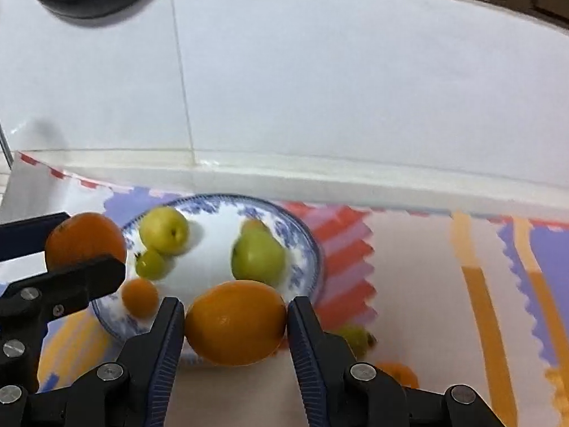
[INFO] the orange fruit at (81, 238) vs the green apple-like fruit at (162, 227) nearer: the orange fruit
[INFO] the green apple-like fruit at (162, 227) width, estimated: 4.7 cm
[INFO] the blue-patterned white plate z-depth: 37.9 cm
